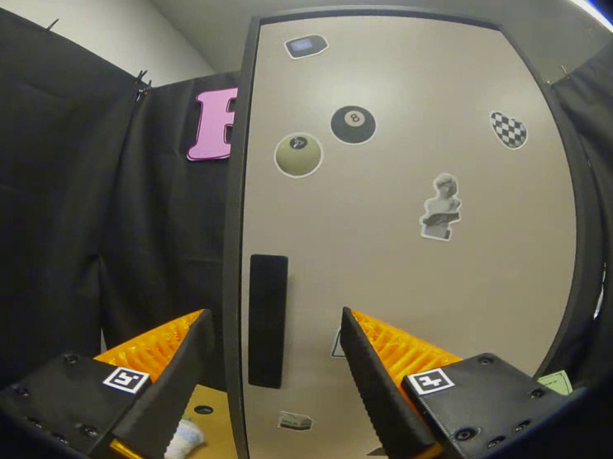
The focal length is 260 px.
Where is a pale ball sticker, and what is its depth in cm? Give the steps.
Position in the image: (298, 154)
Endpoints: (276, 166), (320, 144)
Span in pixels = sqrt((320 - 276)^2 + (166 - 144)^2) = 49 px
Actual span ≈ 4.8 cm
Distance = focal length * actual span / span in pixels = 260 * 4.8 / 49 = 25.5 cm
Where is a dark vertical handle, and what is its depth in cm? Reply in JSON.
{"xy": [268, 321], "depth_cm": 19.3}
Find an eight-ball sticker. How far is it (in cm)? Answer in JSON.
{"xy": [353, 125], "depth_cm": 23.8}
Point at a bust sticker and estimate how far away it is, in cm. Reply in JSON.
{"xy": [441, 207], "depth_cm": 20.0}
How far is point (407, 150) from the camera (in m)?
0.22
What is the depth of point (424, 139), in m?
0.21
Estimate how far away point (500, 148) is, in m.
0.19
